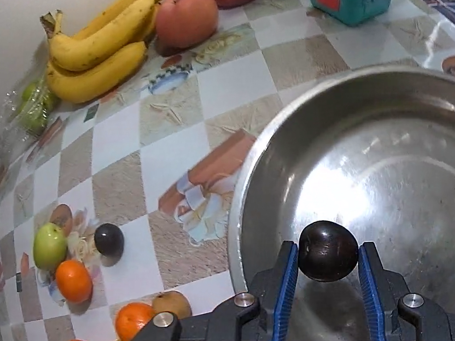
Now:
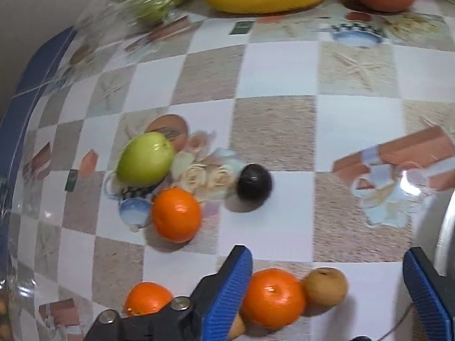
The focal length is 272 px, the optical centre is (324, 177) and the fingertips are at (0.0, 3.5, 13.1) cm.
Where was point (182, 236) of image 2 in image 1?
[78, 296]
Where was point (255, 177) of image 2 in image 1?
[105, 234]
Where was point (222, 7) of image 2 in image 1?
[75, 100]
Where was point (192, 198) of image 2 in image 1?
[82, 265]
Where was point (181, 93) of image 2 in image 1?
[62, 184]
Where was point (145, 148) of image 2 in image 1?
[42, 237]
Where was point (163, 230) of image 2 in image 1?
[65, 294]
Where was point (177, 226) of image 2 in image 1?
[71, 289]
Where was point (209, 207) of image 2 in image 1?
[95, 268]
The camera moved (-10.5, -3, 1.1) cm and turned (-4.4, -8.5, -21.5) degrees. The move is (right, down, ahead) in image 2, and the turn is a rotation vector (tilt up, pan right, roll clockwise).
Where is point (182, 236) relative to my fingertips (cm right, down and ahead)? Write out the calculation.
Same point in image 1: (78, 296)
Lens distortion: too large to triangulate
Depth by eye ≈ 15.9 cm
Right of the camera ≈ -9.4 cm
Down from the camera ≈ 3.9 cm
From the fingertips = (right, down, depth) − fingertips = (-9.4, 3.9, 15.9) − (0.0, 3.5, 13.1) = (-9.4, 0.4, 2.8) cm
Between the fingers? no
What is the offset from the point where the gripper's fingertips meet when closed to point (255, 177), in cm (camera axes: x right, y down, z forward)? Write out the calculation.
Same point in image 1: (105, 234)
Lens distortion: too large to triangulate
Depth by eye ≈ 16.7 cm
Right of the camera = (x − centre x) × depth ÷ focal length = (255 − 324) × 16.7 ÷ 272 = -4.2 cm
Down from the camera = (y − centre y) × depth ÷ focal length = (177 − 177) × 16.7 ÷ 272 = 0.0 cm
From the fingertips = (right, down, depth) − fingertips = (-4.2, 0.0, 16.7) − (0.0, 3.5, 13.1) = (-4.2, -3.5, 3.6) cm
Between the fingers? no
